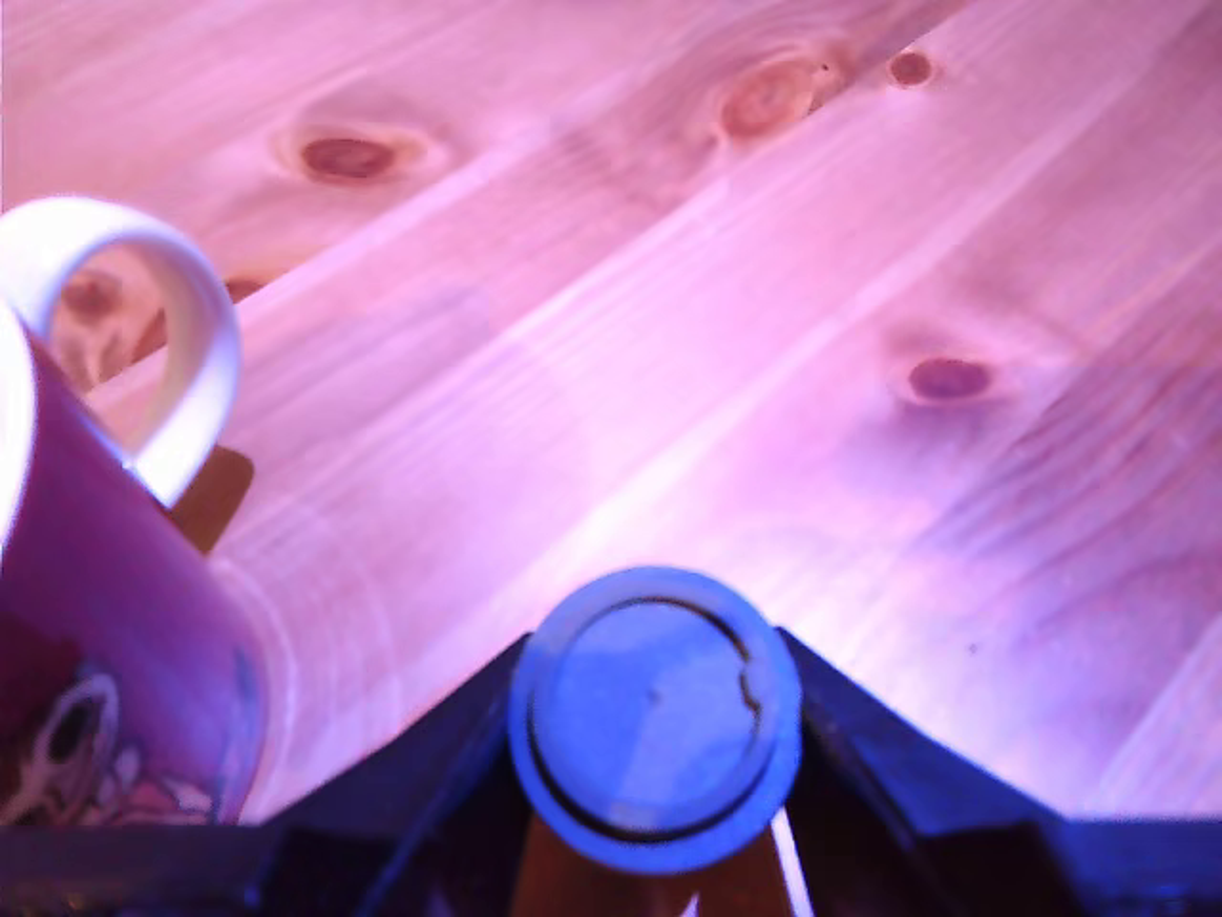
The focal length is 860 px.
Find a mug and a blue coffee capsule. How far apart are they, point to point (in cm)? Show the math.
Mug: pixel (134, 696), depth ~ 10.1 cm
Blue coffee capsule: pixel (655, 696), depth ~ 9.7 cm
Offset across the image ~ 6.1 cm
Depth offset = 10.1 - 9.7 = 0.4 cm
Straight-line distance = sqrt(offset across the image**2 + depth offset**2) = sqrt(6.1**2 + 0.4**2) = 6.1 cm
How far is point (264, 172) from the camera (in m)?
0.216
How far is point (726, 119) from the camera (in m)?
0.225
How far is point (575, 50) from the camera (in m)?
0.239
